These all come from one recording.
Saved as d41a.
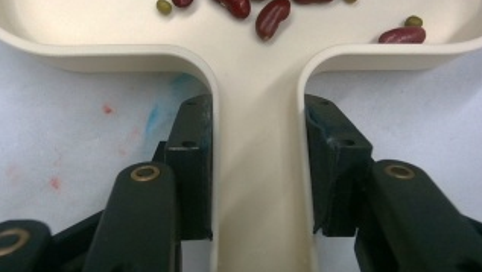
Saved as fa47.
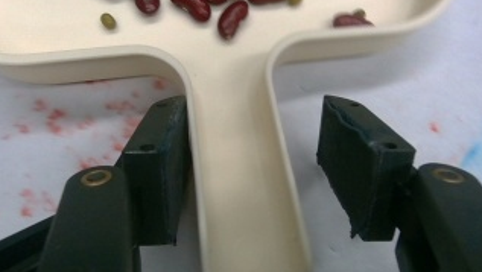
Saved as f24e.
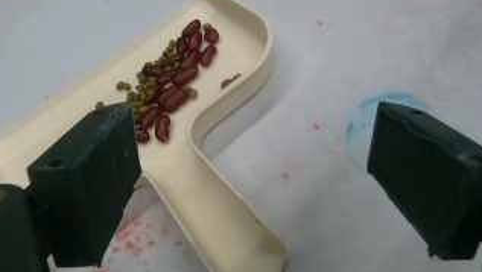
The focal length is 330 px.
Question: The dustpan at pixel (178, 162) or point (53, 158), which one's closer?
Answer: Point (53, 158).

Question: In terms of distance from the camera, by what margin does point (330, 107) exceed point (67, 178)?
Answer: 93mm.

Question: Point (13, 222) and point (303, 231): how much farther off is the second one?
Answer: 73mm.

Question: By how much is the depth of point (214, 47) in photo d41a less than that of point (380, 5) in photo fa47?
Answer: 25mm.

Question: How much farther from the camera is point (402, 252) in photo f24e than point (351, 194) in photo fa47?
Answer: 41mm.

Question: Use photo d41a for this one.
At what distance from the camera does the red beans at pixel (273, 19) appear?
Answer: 105mm.

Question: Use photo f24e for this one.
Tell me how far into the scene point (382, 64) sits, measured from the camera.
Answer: 169mm.

